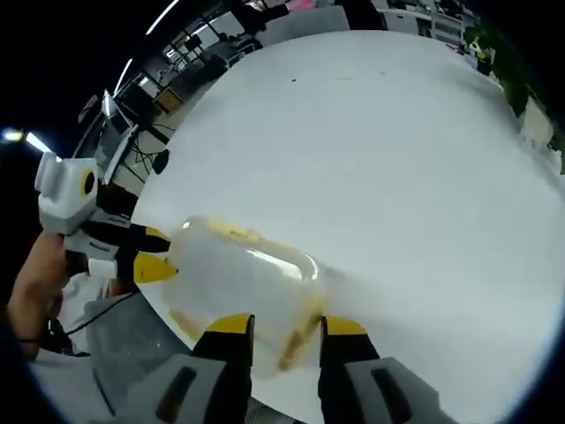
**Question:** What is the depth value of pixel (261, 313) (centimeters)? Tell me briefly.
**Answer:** Measured from the camera, pixel (261, 313) is 18.6 centimeters away.

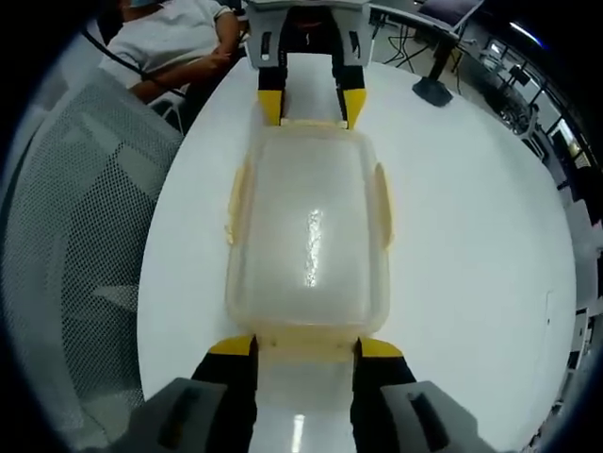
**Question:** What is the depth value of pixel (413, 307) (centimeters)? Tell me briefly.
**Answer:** Measured from the camera, pixel (413, 307) is 12.8 centimeters away.

